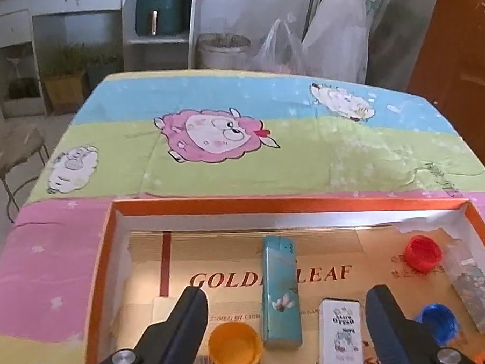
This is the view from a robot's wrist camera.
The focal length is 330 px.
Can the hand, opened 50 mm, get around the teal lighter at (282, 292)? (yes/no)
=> Yes
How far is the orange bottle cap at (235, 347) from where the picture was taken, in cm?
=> Close to 17.0 cm.
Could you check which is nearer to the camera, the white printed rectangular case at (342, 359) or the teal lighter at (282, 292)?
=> That would be the white printed rectangular case.
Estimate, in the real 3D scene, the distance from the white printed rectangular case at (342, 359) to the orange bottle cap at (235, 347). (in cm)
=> It's about 6.1 cm.
